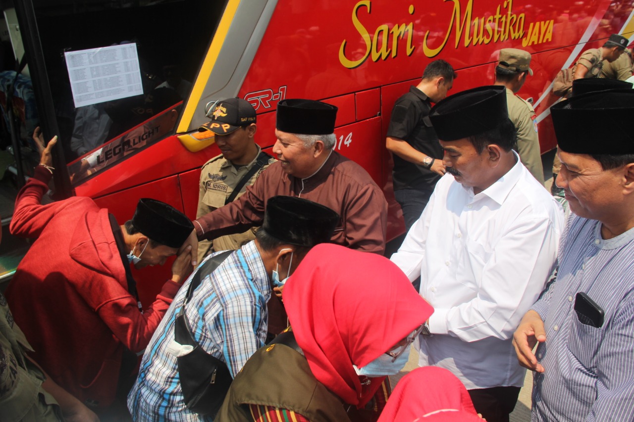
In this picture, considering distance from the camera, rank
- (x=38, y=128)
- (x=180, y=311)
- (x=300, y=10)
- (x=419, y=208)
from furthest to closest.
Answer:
(x=419, y=208)
(x=300, y=10)
(x=38, y=128)
(x=180, y=311)

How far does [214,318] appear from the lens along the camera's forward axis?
63.7 inches

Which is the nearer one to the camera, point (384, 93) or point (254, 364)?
point (254, 364)

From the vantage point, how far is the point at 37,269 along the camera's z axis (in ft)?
6.37

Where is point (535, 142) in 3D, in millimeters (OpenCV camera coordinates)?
(1718, -541, 3727)

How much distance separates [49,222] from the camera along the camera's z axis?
210 centimetres

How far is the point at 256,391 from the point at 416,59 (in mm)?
3419

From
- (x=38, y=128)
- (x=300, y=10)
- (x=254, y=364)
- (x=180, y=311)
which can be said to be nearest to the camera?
(x=254, y=364)

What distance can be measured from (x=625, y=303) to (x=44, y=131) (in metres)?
2.51

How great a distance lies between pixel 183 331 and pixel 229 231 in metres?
1.11

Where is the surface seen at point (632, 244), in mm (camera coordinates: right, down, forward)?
(869, 91, 1306)

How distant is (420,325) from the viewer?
138cm

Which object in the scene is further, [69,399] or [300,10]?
[300,10]

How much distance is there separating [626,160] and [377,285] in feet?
2.49

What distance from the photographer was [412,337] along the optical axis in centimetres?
146

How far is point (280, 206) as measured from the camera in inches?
68.7

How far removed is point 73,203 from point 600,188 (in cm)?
207

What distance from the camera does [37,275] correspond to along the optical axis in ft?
6.35

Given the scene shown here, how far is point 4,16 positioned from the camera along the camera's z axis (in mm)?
2262

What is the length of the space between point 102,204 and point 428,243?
1.73m

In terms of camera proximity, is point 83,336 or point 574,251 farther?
point 83,336

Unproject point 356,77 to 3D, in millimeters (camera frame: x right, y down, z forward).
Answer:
(298, -1009, 3594)

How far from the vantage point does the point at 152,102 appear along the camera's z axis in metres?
2.65
